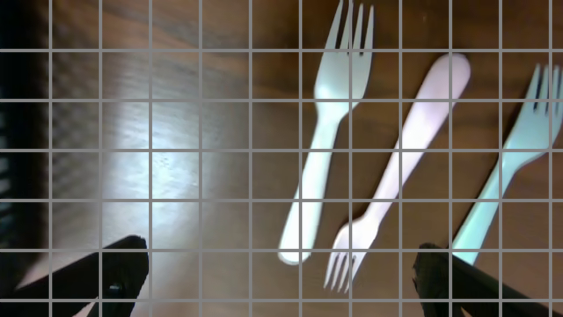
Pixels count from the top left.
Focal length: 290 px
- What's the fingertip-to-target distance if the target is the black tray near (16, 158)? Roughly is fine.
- The straight-line distance between the gripper tips and the black tray near (16, 158) is 16 cm.
